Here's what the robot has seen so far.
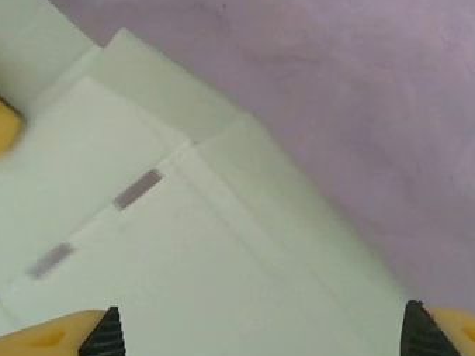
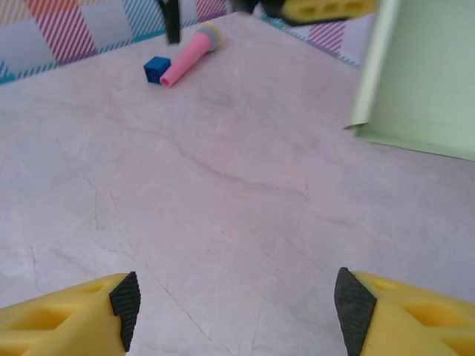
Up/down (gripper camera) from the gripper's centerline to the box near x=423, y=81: up
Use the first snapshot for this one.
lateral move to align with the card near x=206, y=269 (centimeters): left: 2
